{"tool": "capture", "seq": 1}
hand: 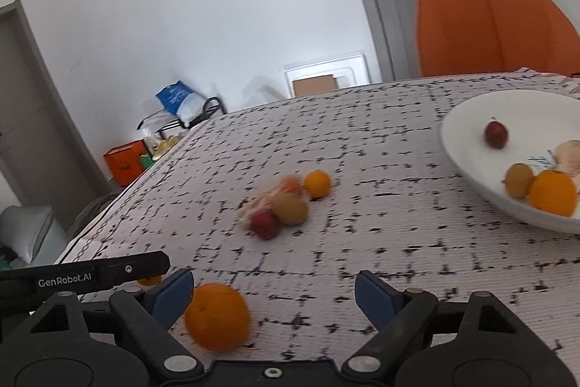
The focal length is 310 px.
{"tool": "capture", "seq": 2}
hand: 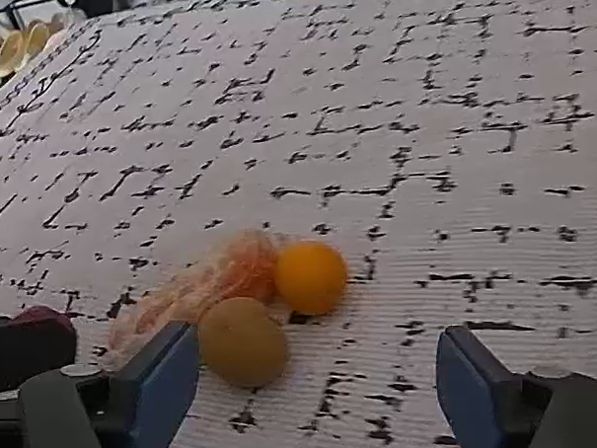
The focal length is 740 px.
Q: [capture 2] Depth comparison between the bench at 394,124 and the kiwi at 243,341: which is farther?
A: My answer is the bench.
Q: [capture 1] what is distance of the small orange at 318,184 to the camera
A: It's roughly 0.265 metres from the lens.
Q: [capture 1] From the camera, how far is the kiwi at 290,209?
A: Roughly 0.245 metres.
